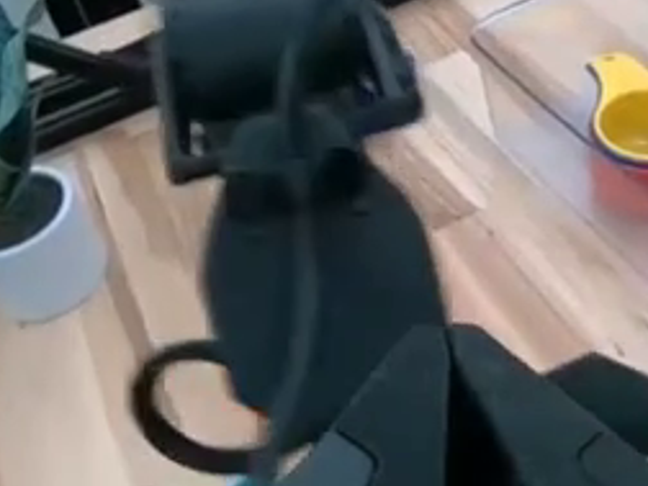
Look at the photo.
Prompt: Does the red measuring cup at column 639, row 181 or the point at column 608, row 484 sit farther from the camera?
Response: red measuring cup at column 639, row 181

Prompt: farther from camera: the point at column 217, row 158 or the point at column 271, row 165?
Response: point at column 217, row 158

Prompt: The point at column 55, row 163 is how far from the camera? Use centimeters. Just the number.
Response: 76.9

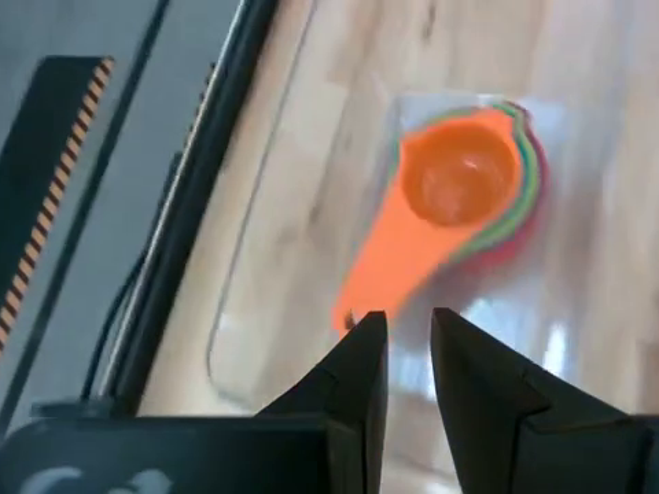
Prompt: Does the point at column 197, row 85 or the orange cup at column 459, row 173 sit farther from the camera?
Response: point at column 197, row 85

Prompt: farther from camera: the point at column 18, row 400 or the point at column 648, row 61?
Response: point at column 18, row 400

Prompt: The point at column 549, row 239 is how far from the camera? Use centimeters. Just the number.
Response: 25.5

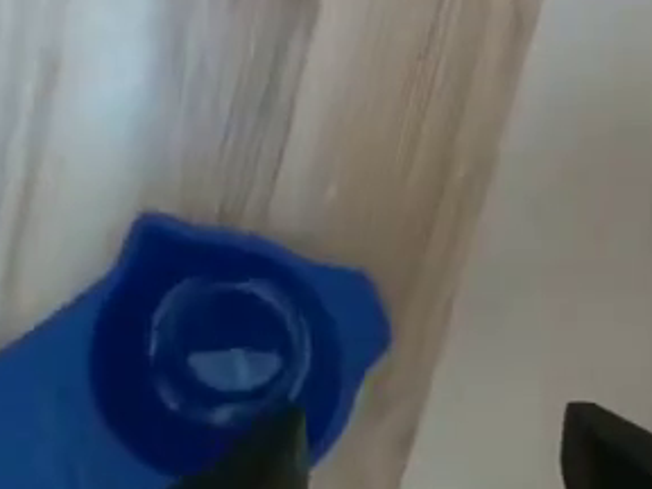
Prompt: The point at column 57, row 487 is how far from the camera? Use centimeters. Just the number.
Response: 14.6

